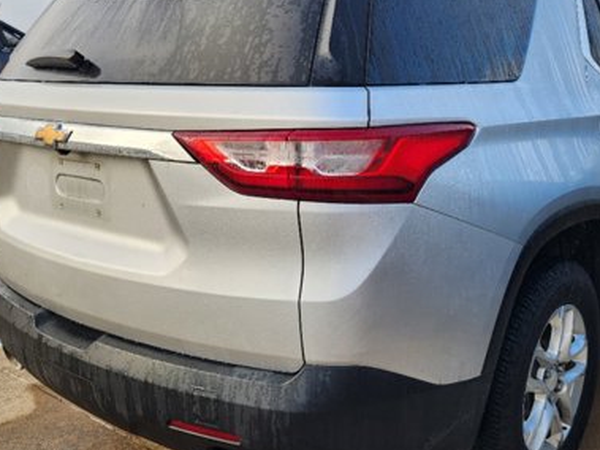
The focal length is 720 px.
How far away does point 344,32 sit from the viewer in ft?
5.70

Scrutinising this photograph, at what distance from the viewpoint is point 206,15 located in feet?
6.38

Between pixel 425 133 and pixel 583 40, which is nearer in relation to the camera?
pixel 425 133

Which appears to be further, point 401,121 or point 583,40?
point 583,40

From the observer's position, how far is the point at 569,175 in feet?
7.46

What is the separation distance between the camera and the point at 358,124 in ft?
5.44

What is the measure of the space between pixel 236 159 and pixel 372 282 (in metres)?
0.43

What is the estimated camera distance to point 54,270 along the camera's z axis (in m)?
2.18

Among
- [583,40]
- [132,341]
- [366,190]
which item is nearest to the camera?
[366,190]

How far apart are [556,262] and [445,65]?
2.70 feet

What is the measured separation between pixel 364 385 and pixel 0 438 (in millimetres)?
1915

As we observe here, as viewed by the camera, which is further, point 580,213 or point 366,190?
point 580,213

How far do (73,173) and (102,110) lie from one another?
24 cm

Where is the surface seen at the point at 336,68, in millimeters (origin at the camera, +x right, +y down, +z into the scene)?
(87, -365, 1699)

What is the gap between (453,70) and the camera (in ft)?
6.45

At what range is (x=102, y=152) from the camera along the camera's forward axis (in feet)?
6.45

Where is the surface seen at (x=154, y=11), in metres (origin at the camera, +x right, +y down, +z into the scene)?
(-0.40, -0.60, 2.09)

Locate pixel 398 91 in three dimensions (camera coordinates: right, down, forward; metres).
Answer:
(0.24, -0.33, 1.77)

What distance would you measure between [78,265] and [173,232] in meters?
0.39

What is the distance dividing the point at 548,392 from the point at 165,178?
1425 mm

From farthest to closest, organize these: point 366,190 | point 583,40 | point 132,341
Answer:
point 583,40
point 132,341
point 366,190

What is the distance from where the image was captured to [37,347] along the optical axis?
2.22 meters

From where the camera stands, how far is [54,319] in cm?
225
